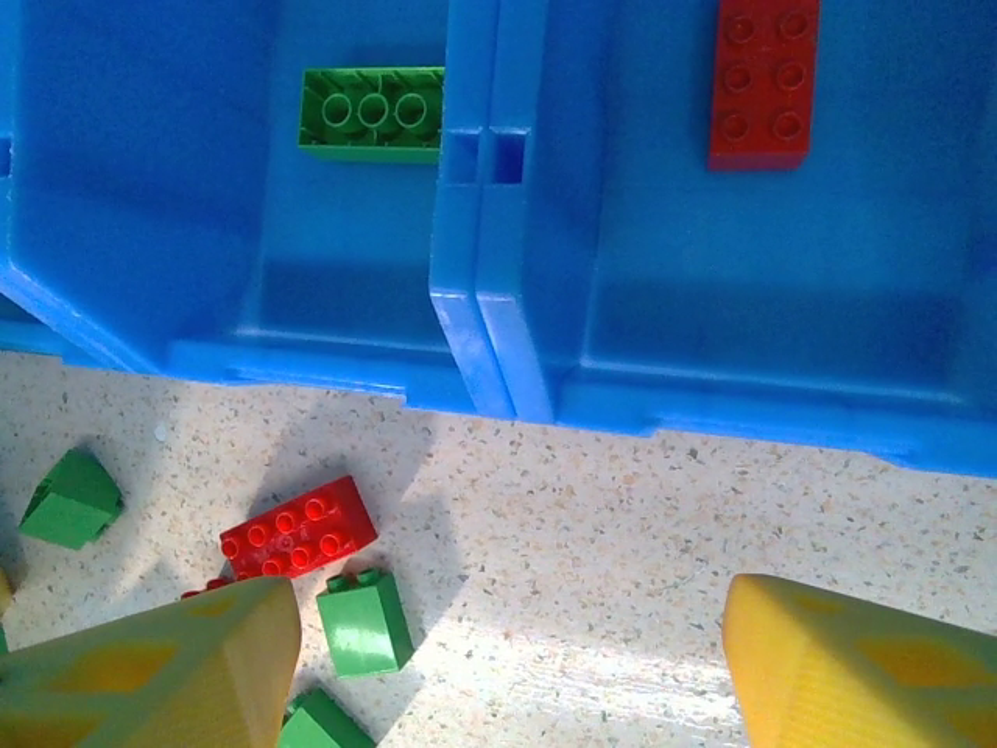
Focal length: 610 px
If the gripper pulled the green cube at (73,505) sideways toward itself, which way would the green cube at (73,505) slide, right or left, from the camera's view?
right

Is the left half of the image free of the red lego at (767,38)?
yes

Cutting the print down the middle and keeping only the right piece, would you still have most of the green cube at (73,505)?
no

If depth keying removed only the more distant of the green cube at (73,505) and the red lego at (767,38), would the red lego at (767,38) disappear from the picture?
no

Would the lens need a shorter focus distance for the red lego at (767,38) than for the green cube at (73,505)?
yes

Numbering them 1 and 2 from the right in this photo, which gets number 1, the long green lego at (379,116) or the red lego at (767,38)?
the red lego

